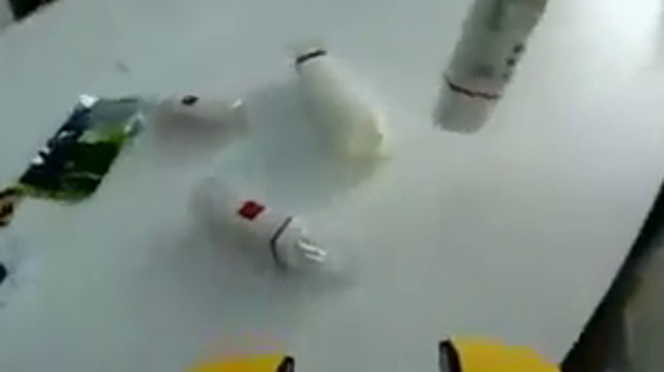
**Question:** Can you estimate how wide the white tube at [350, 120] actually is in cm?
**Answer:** 4.4

